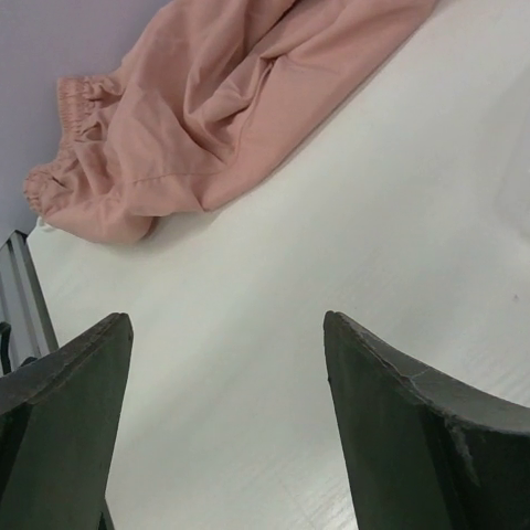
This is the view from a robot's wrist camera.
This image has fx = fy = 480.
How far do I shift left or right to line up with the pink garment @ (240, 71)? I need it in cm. Best guess: 1 centimetre to the right.
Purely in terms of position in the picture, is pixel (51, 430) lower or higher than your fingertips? Pixel (51, 430) is lower in the picture.
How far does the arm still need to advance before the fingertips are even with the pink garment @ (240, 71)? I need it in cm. That'd be 27 centimetres.
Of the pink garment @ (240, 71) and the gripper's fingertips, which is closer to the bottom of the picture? The gripper's fingertips are closer to the bottom edge than the pink garment @ (240, 71).
